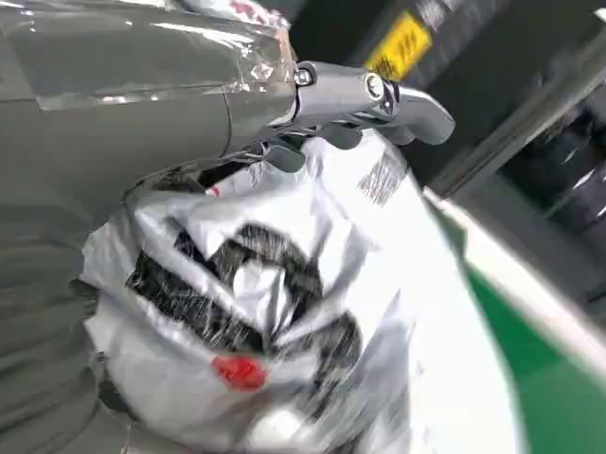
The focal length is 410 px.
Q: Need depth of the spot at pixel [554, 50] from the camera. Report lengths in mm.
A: 223 millimeters
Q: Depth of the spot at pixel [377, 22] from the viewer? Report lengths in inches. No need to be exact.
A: 10 inches
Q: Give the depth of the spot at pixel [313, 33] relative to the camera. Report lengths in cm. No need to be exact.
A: 27 centimeters
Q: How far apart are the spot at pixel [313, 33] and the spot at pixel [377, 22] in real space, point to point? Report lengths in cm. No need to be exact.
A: 4 centimeters
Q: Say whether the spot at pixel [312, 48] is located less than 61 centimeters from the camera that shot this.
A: yes
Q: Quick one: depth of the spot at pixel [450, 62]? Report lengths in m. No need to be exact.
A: 0.25 meters
